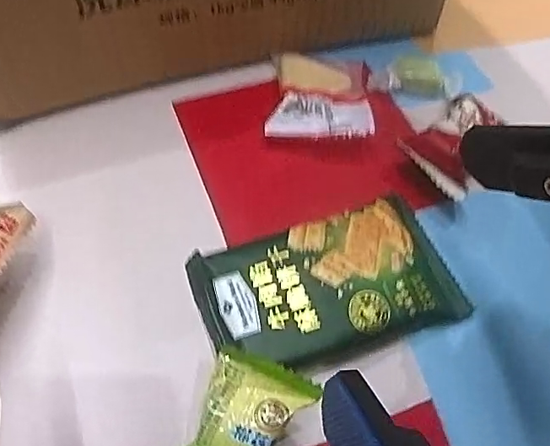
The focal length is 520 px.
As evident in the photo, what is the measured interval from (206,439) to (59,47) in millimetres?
154

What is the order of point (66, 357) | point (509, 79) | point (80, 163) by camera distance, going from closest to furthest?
point (66, 357) → point (80, 163) → point (509, 79)

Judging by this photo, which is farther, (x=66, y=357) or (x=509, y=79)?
(x=509, y=79)

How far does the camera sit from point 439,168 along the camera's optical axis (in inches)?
7.61

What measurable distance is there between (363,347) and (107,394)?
0.275 ft

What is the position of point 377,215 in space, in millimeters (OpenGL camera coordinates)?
(37, 3, -184)

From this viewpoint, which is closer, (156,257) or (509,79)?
(156,257)

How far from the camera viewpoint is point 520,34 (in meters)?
0.276

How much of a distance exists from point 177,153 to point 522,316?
150mm

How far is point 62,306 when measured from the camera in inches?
6.57

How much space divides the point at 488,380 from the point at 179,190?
13.4 cm

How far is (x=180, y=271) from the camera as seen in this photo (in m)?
0.178

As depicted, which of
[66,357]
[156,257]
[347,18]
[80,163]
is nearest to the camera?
[66,357]

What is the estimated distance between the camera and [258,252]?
17.1 cm

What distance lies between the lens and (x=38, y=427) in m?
0.143

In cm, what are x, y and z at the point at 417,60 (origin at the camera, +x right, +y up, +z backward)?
(7.0, 7.6, -23.4)

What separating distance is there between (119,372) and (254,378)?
4.7 cm

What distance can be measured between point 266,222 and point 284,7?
9.5 cm

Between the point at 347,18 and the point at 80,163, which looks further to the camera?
the point at 347,18

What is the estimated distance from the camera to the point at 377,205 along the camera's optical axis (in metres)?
0.187

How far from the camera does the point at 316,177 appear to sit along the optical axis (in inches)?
8.04

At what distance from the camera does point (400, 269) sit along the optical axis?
0.173 m

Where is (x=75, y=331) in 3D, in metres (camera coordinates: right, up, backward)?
(-0.066, -0.037, -0.162)
